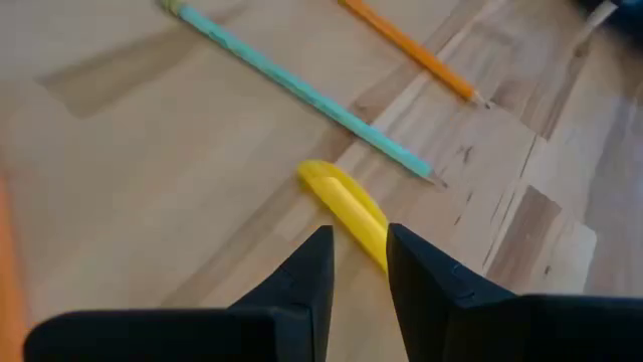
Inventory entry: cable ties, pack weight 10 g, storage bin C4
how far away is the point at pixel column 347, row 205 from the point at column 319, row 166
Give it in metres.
0.022 metres.
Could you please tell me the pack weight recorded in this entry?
The recorded pack weight is 10 g.
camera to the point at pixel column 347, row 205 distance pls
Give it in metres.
0.139 metres.
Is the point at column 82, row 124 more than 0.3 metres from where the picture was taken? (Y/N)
N.
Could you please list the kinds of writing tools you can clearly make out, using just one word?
Pencils
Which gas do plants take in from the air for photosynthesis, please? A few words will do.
Carbon dioxide
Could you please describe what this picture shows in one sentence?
A black gripper is positioned over a curved yellow object on a wooden surface, with a teal pencil and an orange pencil lying nearby.
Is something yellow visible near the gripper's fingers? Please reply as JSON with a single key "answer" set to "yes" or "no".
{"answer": "yes"}
